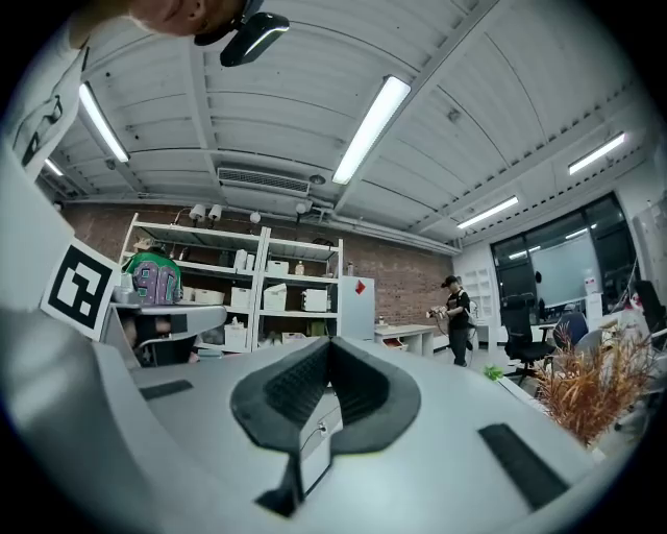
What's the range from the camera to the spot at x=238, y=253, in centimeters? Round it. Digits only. 169
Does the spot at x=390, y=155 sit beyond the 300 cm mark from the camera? No
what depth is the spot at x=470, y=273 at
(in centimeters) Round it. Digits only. 313
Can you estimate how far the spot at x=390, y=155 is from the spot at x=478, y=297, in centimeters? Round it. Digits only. 362
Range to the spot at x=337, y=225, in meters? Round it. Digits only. 2.64
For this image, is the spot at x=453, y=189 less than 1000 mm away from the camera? No
